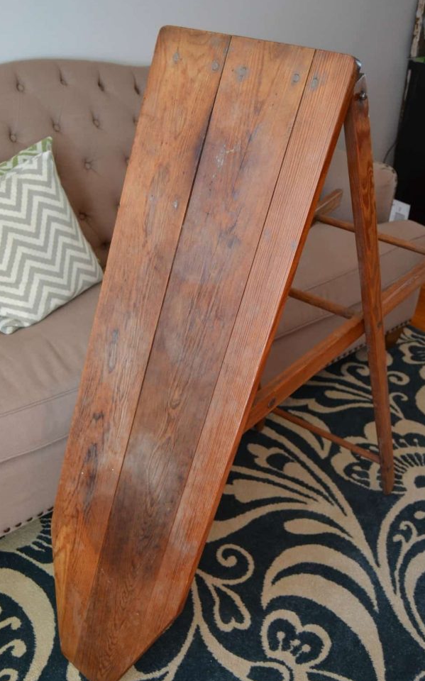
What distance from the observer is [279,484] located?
1591mm

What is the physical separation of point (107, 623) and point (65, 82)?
4.47ft

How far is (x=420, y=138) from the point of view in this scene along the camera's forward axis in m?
2.89

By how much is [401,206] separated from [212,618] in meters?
1.71

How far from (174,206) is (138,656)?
73 centimetres

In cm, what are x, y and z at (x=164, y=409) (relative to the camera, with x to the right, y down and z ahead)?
(-7, 11, 102)

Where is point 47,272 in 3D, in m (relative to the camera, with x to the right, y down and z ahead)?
(-0.36, -0.15, 1.44)

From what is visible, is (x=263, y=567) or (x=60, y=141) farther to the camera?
(x=60, y=141)

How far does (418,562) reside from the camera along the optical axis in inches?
55.6

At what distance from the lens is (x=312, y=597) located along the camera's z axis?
1.30m

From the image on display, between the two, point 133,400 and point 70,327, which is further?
point 70,327

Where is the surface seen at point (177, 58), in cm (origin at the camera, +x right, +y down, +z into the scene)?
(-6, -44, 102)

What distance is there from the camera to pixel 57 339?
1.38 m

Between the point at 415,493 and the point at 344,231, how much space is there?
82cm

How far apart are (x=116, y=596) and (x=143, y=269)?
0.54 metres

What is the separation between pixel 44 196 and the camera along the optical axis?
147 centimetres

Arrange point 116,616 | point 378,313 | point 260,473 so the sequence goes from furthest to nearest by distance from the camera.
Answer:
point 260,473 → point 378,313 → point 116,616

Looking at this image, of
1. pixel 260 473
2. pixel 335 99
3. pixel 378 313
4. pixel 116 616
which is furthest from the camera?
pixel 260 473

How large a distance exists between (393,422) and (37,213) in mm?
1126

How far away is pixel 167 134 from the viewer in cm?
103

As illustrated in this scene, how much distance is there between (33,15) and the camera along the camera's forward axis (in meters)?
1.73

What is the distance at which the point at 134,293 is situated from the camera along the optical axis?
1.07 meters
